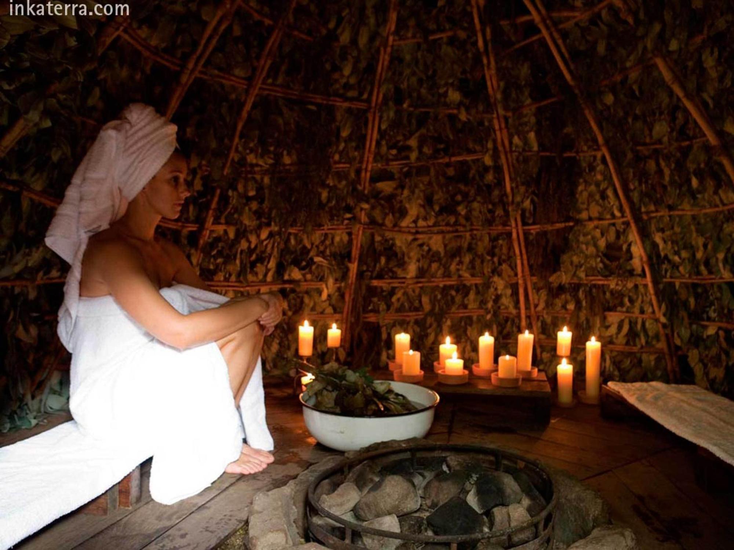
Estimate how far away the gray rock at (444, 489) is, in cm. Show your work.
Edges: (423, 498), (466, 475)
Real size ≈ 13.1 cm
Size in the image = √((466 - 423)² + (498 - 475)²) = 49 px
Focal length ≈ 620 px
Depth = focal length · real size / size in the image = 620 · 13.1 / 49 = 165.8 cm
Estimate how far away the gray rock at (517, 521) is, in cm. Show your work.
Edges: (515, 503), (520, 544)
Real size ≈ 10.0 cm
Size in the image = √((520 - 515)² + (544 - 503)²) = 41 px
Depth = focal length · real size / size in the image = 620 · 10.0 / 41 = 151.2 cm
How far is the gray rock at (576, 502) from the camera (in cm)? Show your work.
Edges: (561, 470), (561, 549)
Real size ≈ 20.9 cm
Size in the image = 549 - 470 = 79 px
Depth = focal length · real size / size in the image = 620 · 20.9 / 79 = 164.0 cm
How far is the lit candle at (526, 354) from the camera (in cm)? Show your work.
Edges: (526, 330), (524, 372)
Real size ≈ 20.9 cm
Size in the image = √((526 - 524)² + (372 - 330)²) = 42 px
Depth = focal length · real size / size in the image = 620 · 20.9 / 42 = 308.5 cm
